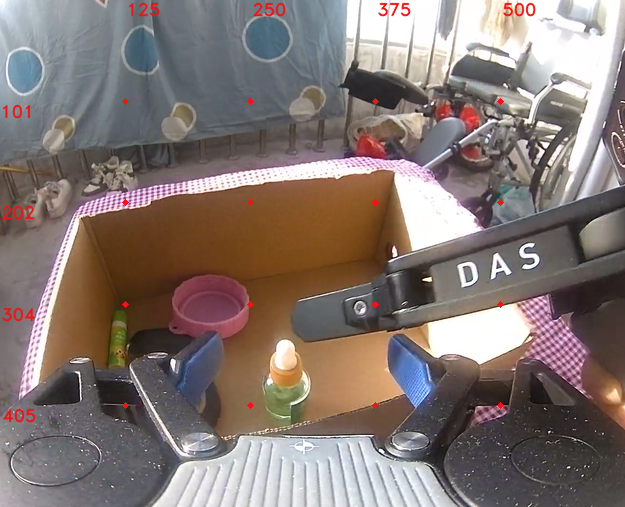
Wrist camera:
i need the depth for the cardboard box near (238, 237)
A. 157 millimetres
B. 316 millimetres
B.
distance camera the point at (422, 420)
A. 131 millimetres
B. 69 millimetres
B.
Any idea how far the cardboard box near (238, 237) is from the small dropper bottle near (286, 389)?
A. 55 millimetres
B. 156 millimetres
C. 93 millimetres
B.
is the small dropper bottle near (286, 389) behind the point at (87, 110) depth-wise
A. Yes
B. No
B.
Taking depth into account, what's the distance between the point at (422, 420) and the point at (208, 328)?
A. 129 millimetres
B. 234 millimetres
B.
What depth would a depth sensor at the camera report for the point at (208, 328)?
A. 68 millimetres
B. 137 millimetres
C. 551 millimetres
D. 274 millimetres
D.
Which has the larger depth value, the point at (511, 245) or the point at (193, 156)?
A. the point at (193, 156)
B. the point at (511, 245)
A.
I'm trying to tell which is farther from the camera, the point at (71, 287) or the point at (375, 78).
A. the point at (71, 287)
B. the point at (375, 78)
B.
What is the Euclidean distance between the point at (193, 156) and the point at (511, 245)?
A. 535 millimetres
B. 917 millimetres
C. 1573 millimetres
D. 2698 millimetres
C.
